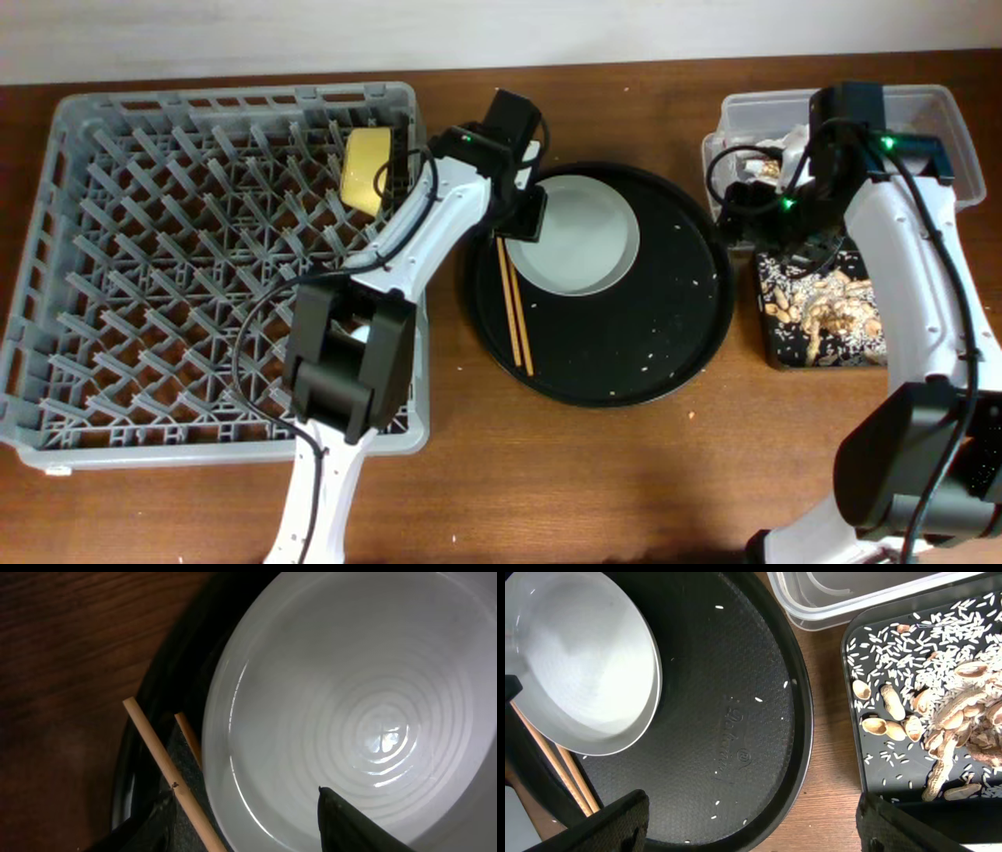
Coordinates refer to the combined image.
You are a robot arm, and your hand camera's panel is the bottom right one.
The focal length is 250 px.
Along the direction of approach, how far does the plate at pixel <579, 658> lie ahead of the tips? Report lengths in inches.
7.5 in.

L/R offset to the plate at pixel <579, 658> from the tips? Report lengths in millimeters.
183 mm to the left.

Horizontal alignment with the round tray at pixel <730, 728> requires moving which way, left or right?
Left.

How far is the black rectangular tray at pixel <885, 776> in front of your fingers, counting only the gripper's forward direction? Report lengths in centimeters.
11.3 cm.

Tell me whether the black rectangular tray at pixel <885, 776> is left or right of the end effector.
Right.

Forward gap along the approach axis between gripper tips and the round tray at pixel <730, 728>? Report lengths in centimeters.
14.6 cm.

